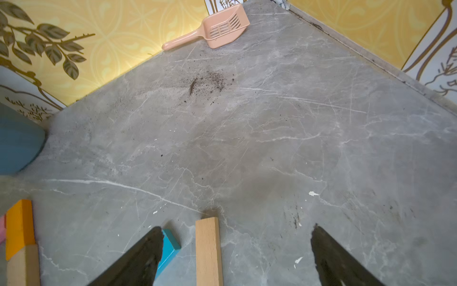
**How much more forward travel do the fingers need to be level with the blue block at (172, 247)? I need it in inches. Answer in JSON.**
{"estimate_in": 2.2}

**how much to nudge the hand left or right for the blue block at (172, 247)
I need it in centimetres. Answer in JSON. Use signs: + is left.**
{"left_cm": 7.4}

